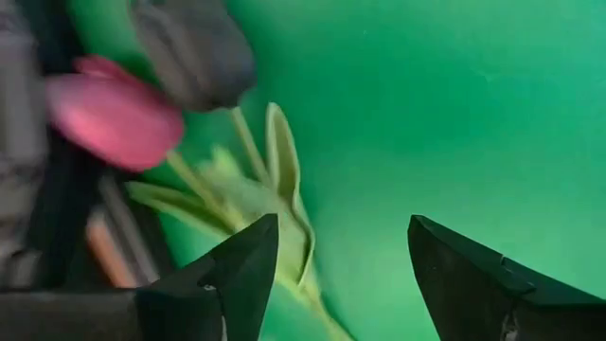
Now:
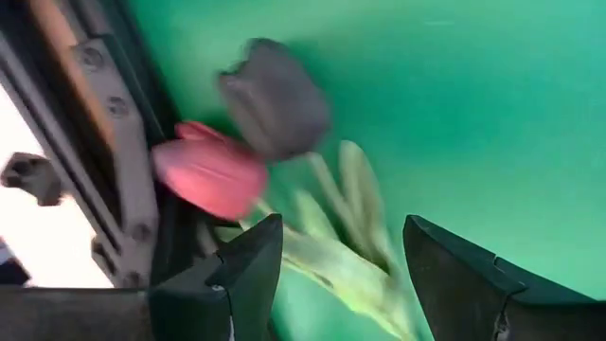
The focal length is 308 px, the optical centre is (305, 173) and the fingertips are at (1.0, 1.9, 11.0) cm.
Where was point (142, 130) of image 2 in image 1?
[35, 55]
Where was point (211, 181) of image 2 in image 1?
[117, 126]
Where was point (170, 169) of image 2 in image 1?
[68, 105]
